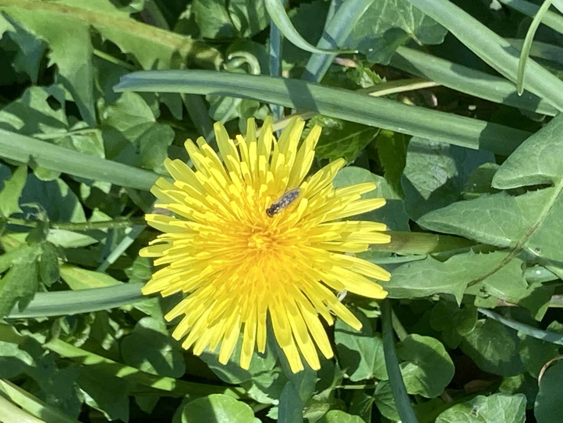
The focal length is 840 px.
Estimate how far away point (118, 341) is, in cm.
17.9
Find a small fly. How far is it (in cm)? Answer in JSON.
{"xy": [283, 202], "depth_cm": 13.4}
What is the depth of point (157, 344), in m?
0.173
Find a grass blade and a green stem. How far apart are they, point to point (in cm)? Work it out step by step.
Grass blade: at (333, 106), depth: about 14.4 cm
Green stem: at (421, 243), depth: about 14.0 cm
Gap in the image plane: about 2.7 cm
Depth gap = 14.4 - 14.0 = 0.4 cm
Total distance = sqrt(gap in the image plane^2 + depth gap^2) = sqrt(2.7^2 + 0.4^2) = 2.7 cm
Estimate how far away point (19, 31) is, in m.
0.163
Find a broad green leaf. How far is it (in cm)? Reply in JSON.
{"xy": [449, 276], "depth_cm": 13.7}
